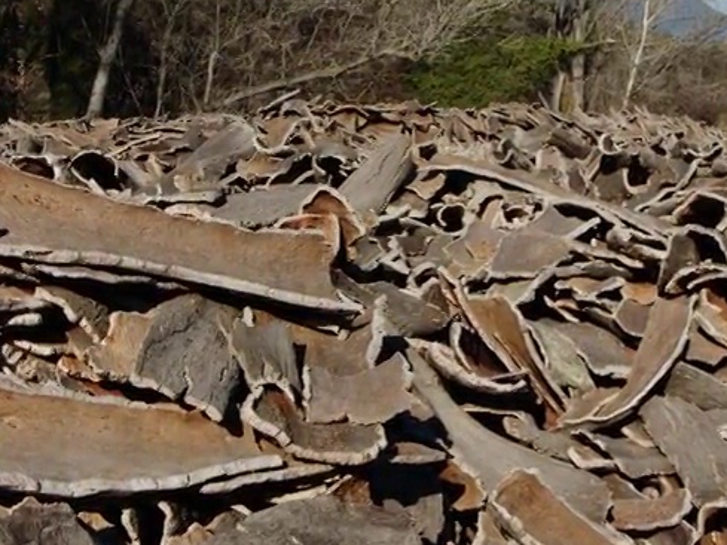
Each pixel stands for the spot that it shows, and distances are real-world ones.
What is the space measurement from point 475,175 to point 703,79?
72.2ft

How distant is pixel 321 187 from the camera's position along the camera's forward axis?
3837 mm

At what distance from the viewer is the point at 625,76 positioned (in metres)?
24.5

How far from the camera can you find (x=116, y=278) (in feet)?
9.12

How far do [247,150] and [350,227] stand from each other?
157cm

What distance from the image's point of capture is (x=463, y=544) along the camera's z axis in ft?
9.34

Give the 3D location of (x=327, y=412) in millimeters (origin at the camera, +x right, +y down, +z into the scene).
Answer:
(-72, 295, 2689)

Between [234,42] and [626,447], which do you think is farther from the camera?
[234,42]

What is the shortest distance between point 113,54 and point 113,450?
40.5 ft

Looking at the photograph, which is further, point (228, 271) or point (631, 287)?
point (631, 287)

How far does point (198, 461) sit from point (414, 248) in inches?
59.3

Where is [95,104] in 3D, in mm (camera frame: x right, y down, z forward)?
(-2966, -1889, 14103)

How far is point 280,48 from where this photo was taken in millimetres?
15444

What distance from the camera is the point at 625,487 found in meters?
3.02

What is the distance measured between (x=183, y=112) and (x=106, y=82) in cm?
108

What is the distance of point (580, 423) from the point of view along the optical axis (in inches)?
124

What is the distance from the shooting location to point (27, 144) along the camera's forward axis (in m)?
5.16

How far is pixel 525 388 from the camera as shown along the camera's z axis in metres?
3.21

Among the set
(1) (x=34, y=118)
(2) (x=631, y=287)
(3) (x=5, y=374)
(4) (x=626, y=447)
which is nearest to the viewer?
(3) (x=5, y=374)

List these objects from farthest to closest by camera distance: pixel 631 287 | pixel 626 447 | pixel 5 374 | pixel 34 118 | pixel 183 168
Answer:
pixel 34 118 → pixel 183 168 → pixel 631 287 → pixel 626 447 → pixel 5 374

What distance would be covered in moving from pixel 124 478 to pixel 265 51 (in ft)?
44.1

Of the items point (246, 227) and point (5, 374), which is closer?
point (5, 374)

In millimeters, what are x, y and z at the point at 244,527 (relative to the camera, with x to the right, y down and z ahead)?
(-223, 488, 2461)
